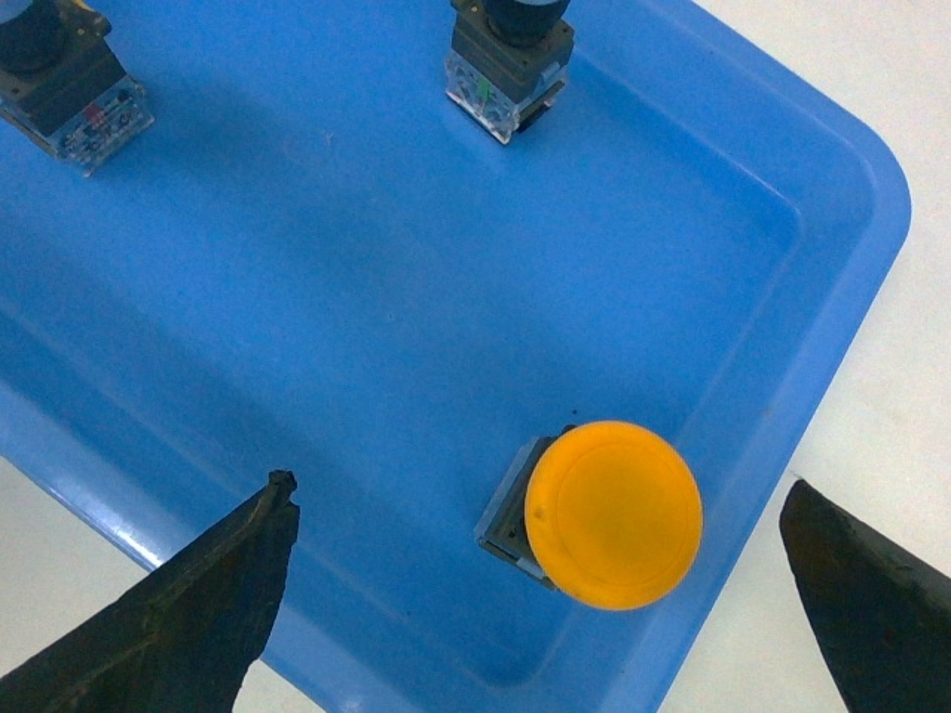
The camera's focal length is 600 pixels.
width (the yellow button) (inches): 1.5
